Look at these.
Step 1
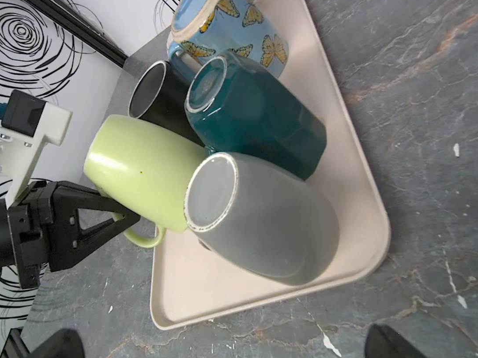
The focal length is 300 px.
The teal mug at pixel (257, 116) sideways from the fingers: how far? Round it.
right 3 cm
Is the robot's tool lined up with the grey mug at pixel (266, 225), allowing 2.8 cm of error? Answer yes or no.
no
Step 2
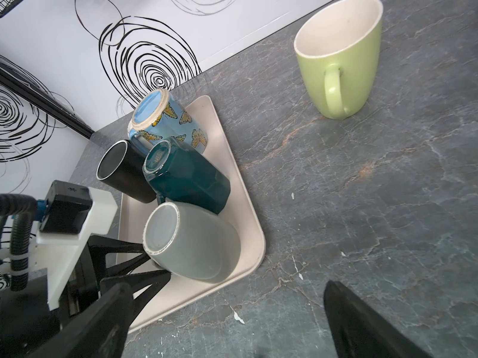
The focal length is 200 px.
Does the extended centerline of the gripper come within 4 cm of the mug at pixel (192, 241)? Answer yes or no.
no
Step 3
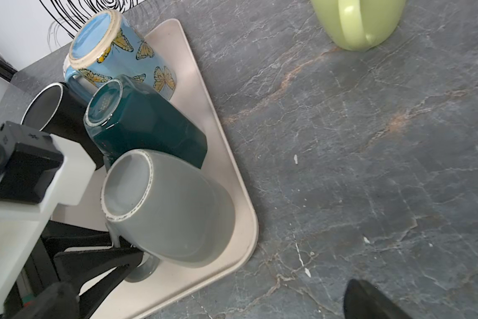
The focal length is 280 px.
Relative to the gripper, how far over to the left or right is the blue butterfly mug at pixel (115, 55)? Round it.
left 10 cm
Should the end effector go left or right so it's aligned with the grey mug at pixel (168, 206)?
left
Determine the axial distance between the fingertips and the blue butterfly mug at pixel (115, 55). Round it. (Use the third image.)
26 cm
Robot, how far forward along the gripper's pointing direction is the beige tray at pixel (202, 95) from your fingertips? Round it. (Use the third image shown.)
28 cm
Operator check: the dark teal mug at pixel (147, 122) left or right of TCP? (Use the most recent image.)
left
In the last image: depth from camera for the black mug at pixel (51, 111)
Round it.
34 cm
